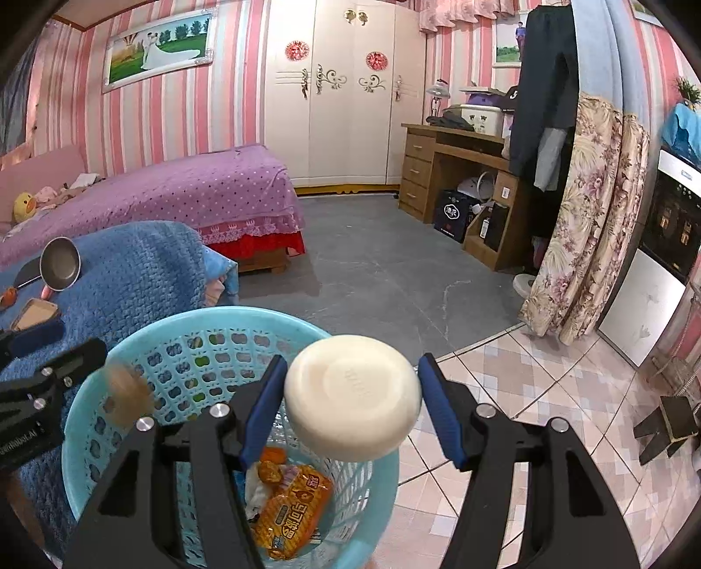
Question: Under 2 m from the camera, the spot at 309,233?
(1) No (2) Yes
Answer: 2

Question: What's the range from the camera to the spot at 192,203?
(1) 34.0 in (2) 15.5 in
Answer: 1

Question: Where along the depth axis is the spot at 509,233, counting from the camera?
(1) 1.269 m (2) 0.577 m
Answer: 1

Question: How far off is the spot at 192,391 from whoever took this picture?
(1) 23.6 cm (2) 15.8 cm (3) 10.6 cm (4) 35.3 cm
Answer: 1

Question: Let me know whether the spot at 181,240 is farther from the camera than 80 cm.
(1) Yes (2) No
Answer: 2

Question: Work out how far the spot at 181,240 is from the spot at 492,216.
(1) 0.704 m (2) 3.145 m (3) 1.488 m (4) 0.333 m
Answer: 3

